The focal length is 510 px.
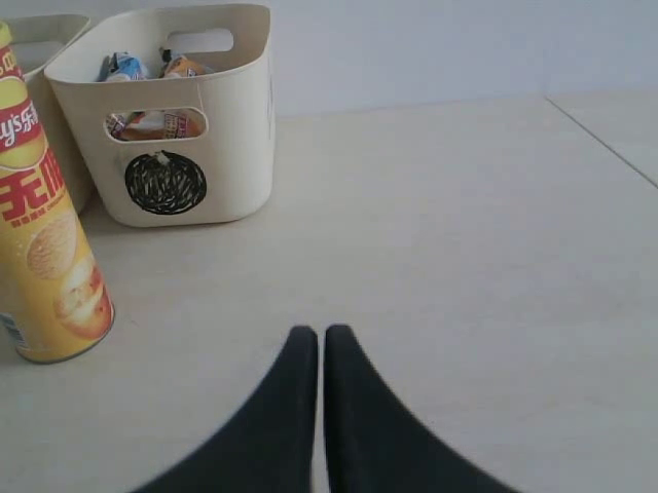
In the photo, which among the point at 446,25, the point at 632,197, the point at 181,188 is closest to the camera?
the point at 181,188

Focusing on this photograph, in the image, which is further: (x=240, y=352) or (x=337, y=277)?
(x=337, y=277)

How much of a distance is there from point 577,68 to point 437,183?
31.2cm

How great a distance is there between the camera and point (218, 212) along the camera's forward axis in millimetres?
459

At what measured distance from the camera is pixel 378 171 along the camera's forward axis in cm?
54.0

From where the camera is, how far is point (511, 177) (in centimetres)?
51.6

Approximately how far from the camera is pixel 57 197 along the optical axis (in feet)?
1.01

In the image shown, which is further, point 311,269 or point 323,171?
point 323,171

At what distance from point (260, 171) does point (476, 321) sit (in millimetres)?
229

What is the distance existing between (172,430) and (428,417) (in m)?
0.15

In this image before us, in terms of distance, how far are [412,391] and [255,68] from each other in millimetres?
269

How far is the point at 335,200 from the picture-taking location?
0.49 meters

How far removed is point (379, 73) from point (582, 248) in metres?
0.34

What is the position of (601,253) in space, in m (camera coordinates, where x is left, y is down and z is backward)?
(-0.221, 0.023, -0.411)

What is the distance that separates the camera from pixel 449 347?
33.9cm

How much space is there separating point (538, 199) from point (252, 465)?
1.537 feet

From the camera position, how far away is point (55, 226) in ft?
1.01

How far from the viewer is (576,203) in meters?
0.47

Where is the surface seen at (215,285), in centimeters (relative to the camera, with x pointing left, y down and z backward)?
(8.9, 4.8, -40.2)

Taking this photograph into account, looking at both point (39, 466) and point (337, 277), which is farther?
point (337, 277)

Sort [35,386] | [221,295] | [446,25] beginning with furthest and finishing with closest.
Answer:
[446,25], [221,295], [35,386]

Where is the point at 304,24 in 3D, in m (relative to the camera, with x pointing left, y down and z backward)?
(0.027, -0.240, -0.608)

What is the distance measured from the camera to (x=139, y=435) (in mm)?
298
